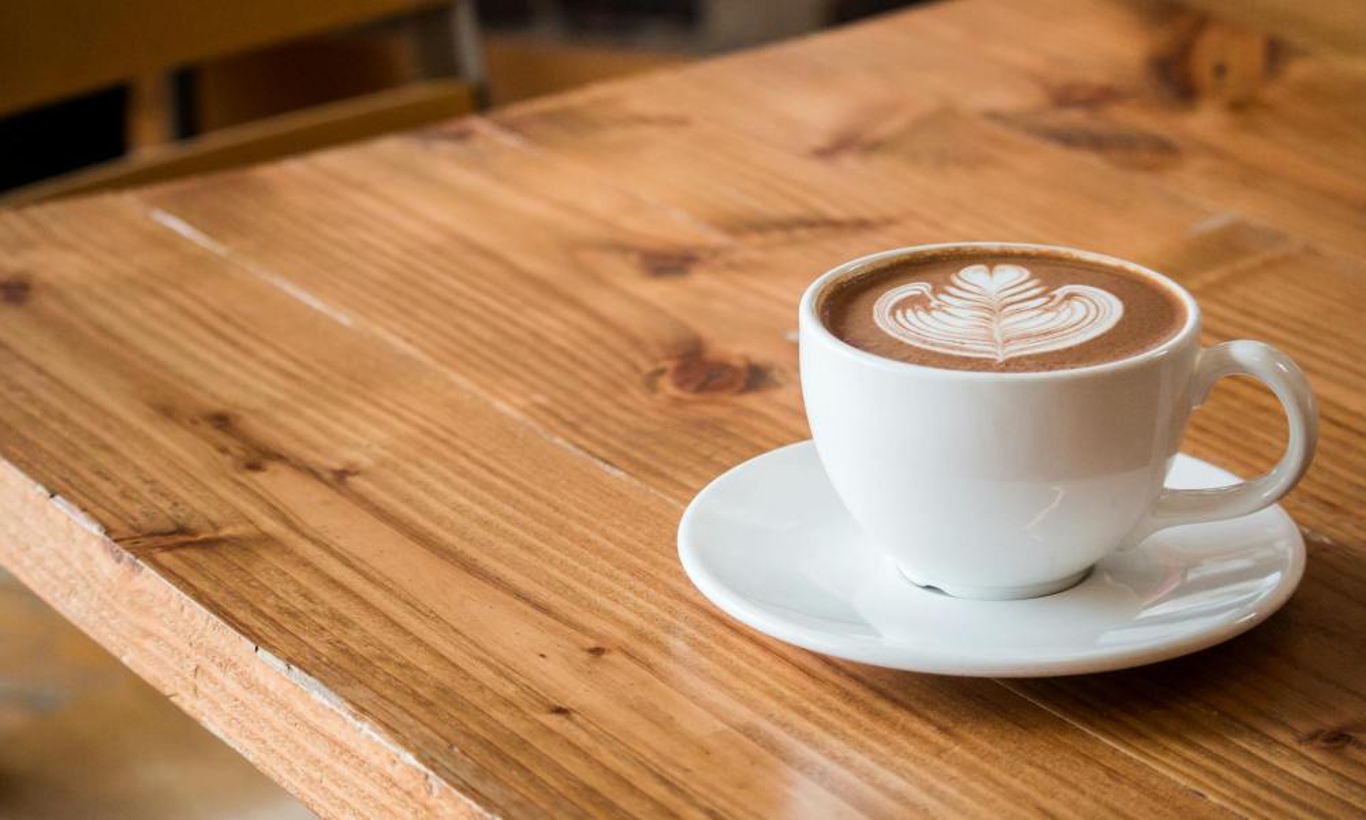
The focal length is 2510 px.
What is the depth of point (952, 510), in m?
0.60
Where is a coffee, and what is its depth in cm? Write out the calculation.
Position in the image: (1003, 310)
Edge pixels: (820, 308), (1186, 316)
Size in the image = sqrt((1186 - 820)**2 + (316 - 308)**2) = 366 px
Physical size ~ 9.1 cm
Distance = focal length * physical size / size in the image = 2510 * 9.1 / 366 = 62.4 cm
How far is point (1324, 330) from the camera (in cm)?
78.9
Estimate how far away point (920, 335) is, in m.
0.61
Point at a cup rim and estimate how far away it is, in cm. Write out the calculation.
Position in the image: (993, 375)
Edge pixels: (802, 304), (1198, 320)
Size in the image = sqrt((1198 - 802)**2 + (320 - 304)**2) = 396 px
Physical size ~ 9.8 cm
Distance = focal length * physical size / size in the image = 2510 * 9.8 / 396 = 62.1 cm
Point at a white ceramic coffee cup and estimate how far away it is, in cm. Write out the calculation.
Position in the image: (1029, 447)
Edge pixels: (816, 447), (1316, 439)
Size in the image = sqrt((1316 - 816)**2 + (447 - 439)**2) = 500 px
Physical size ~ 12.0 cm
Distance = focal length * physical size / size in the image = 2510 * 12.0 / 500 = 60.2 cm
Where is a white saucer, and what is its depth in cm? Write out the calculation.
Position in the image: (914, 627)
Edge pixels: (685, 562), (1280, 600)
Size in the image = sqrt((1280 - 685)**2 + (600 - 562)**2) = 596 px
Physical size ~ 14.7 cm
Distance = focal length * physical size / size in the image = 2510 * 14.7 / 596 = 61.9 cm
